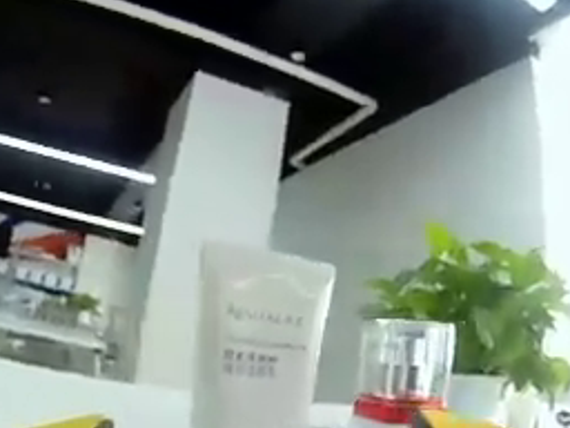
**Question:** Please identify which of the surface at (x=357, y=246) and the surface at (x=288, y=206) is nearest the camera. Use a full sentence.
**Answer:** Of the surface at (x=357, y=246) and the surface at (x=288, y=206), the shallower in depth is the surface at (x=357, y=246).

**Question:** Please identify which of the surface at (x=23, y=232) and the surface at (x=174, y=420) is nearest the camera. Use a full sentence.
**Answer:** Of the surface at (x=23, y=232) and the surface at (x=174, y=420), the shallower in depth is the surface at (x=174, y=420).

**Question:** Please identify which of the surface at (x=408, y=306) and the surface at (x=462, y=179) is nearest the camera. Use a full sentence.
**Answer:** Of the surface at (x=408, y=306) and the surface at (x=462, y=179), the shallower in depth is the surface at (x=408, y=306).

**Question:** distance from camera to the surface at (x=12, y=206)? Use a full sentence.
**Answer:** The estimated depth of the surface at (x=12, y=206) from the camera is 4.48 m.

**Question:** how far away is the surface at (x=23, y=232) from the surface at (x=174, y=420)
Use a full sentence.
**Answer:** The distance separating the surface at (x=174, y=420) and the surface at (x=23, y=232) is roughly 4.57 m.

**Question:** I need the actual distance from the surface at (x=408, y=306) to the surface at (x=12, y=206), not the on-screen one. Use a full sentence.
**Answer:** The direct distance between the surface at (x=408, y=306) and the surface at (x=12, y=206) works out to 4.90 m.

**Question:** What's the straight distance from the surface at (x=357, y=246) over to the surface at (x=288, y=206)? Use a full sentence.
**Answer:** From the surface at (x=357, y=246) to the surface at (x=288, y=206) it is 1.03 m.

